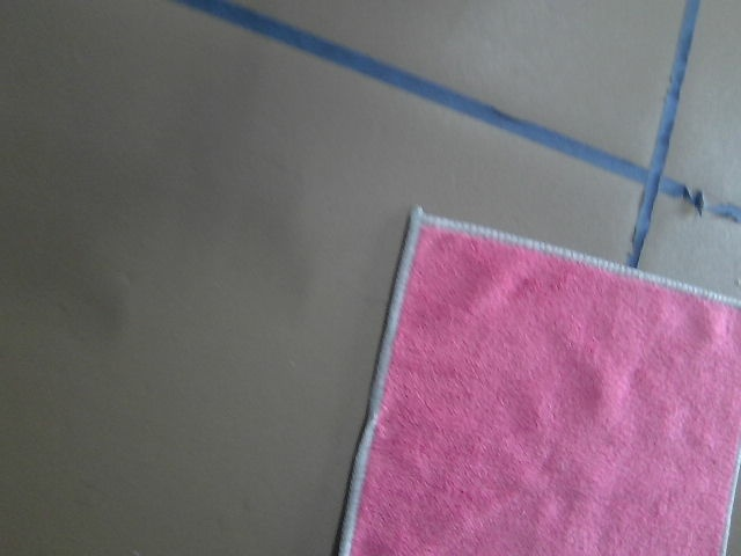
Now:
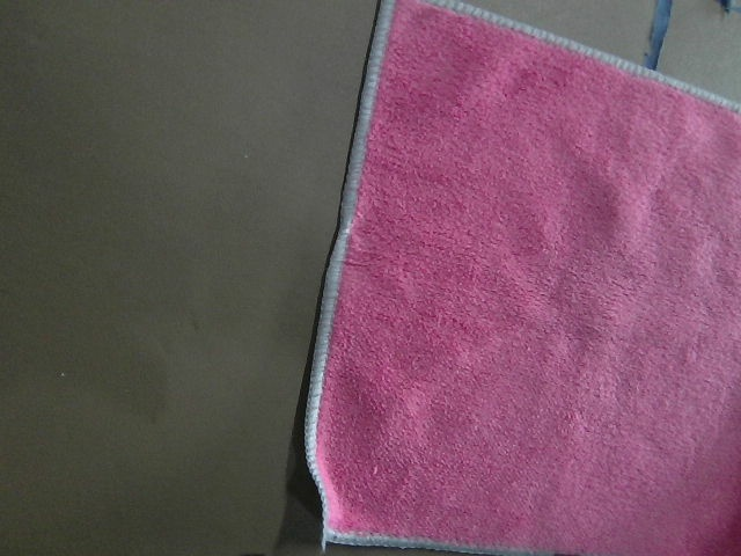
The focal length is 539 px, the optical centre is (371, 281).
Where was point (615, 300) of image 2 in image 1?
[598, 466]
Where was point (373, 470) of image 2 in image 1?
out of view
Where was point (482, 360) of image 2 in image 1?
[484, 524]
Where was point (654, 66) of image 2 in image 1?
[636, 264]
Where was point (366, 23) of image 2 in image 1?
[394, 247]
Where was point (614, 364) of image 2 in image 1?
[596, 520]
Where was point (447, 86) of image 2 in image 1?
[460, 296]
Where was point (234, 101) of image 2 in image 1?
[285, 319]
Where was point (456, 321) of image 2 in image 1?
[463, 492]
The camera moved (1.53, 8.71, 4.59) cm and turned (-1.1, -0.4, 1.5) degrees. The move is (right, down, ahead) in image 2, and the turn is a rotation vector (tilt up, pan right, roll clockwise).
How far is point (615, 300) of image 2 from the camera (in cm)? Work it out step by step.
In image 1: (598, 466)
Lens distortion: small
With the camera's turn undone = (598, 466) rotated by (1.1, 0.4, -1.5) degrees = (606, 449)
Shift in y = 449 − 300 = 149 px
Pixels from centre = 449 − 281 = 168 px
Depth = (focal length × move down − pixels from centre × move ahead) / shift = (539 × 8.71 − 168 × 4.59) / 149 = (4694.69 − 771.12) / 149 = 3923.57 / 149 = 26.3 cm
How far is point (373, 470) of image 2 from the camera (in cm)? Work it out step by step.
In image 1: out of view, so can't triangulate
Depth ≈ 23.1 cm
